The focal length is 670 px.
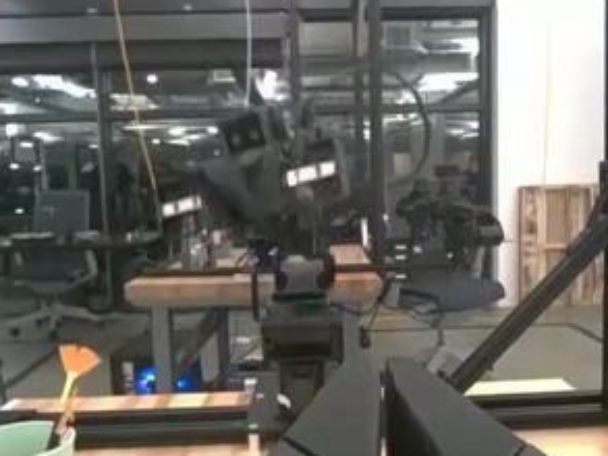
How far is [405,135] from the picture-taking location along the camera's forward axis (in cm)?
416.3

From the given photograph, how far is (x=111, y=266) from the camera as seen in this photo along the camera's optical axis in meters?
4.139

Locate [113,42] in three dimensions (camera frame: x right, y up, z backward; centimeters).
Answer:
(-116.0, 112.8, -423.9)

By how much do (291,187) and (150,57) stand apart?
12.762ft

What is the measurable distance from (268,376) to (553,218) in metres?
3.593

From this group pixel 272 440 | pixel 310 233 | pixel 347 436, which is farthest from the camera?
pixel 272 440

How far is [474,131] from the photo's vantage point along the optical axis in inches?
163.75

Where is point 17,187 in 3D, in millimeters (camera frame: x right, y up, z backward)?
(-1771, 244, -4272)

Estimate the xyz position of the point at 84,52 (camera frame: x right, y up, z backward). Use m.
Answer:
(-1.339, 1.066, -4.247)

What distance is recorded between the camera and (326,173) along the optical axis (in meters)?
0.588

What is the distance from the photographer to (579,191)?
4014mm

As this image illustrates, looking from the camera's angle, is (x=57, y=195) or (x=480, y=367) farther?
(x=57, y=195)

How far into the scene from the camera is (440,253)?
7.561ft

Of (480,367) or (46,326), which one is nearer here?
(480,367)

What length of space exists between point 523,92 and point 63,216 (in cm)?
289.7

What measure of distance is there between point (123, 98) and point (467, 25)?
7.098ft

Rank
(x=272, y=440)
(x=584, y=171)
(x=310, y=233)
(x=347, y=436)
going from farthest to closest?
1. (x=584, y=171)
2. (x=272, y=440)
3. (x=310, y=233)
4. (x=347, y=436)

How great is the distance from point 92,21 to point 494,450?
14.900 ft

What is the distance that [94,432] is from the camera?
2.472ft

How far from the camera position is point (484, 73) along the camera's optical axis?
4.154 meters

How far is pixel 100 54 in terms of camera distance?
423.8 centimetres

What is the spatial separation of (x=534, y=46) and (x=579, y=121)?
524mm

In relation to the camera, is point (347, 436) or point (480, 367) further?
point (480, 367)
